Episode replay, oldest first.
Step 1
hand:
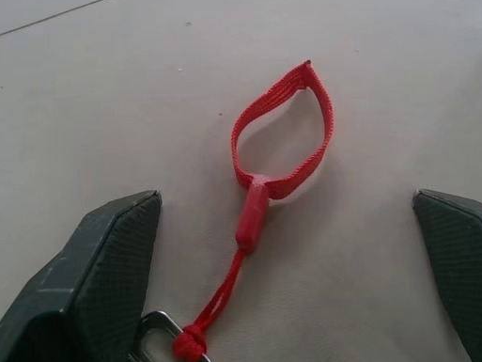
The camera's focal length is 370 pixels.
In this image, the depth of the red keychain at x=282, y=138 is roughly 11.4 cm.
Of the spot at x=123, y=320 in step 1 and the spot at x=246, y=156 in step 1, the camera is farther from the spot at x=246, y=156 in step 1.
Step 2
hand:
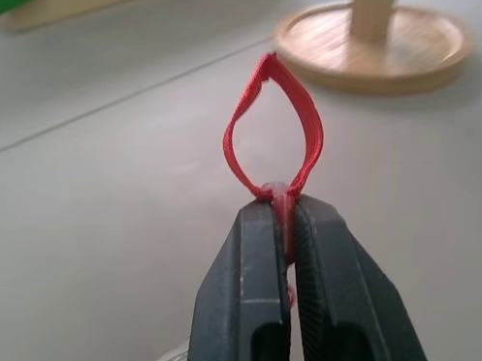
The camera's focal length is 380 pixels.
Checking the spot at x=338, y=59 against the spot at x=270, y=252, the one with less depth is the spot at x=270, y=252.
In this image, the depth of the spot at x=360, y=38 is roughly 28.1 cm.
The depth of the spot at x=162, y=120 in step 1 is 12.7 cm.
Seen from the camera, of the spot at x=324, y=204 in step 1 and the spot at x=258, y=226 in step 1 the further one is the spot at x=324, y=204 in step 1.
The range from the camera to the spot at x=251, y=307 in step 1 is 9.1 cm.
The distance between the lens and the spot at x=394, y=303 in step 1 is 8.9 cm.
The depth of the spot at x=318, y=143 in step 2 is 10.4 cm.
